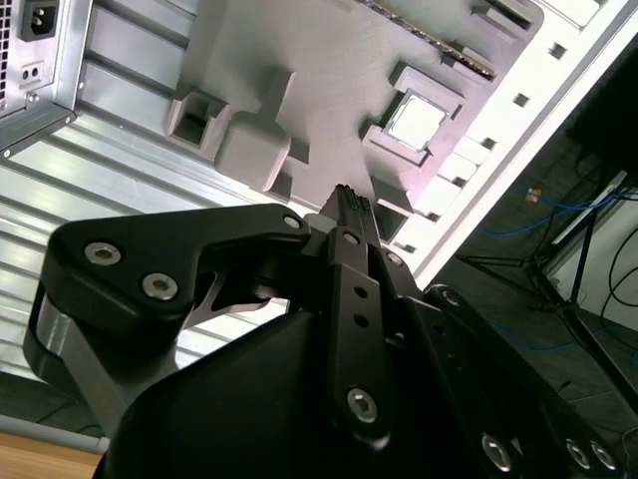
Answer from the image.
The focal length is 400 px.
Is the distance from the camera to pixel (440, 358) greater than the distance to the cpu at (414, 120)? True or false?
False
